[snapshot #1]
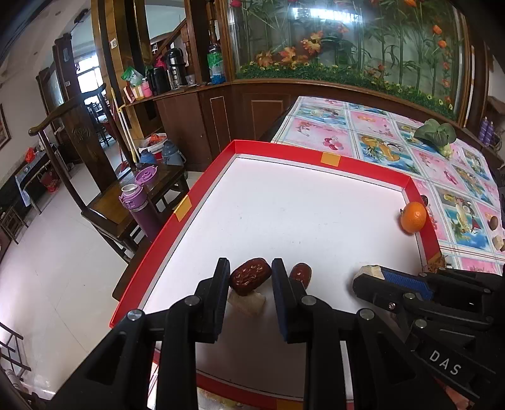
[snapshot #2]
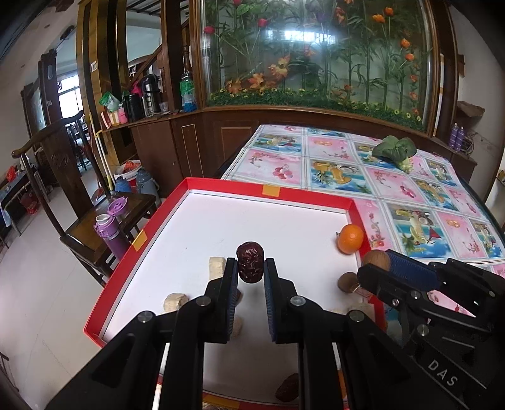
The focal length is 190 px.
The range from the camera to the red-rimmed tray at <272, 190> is 27.9 centimeters.
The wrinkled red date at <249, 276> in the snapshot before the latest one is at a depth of 11.0 centimeters.
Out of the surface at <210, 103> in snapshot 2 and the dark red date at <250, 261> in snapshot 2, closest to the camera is the dark red date at <250, 261> in snapshot 2.
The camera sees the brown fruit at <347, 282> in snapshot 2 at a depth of 16.9 centimeters.
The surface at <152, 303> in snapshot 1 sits 13.5 centimeters from the camera.
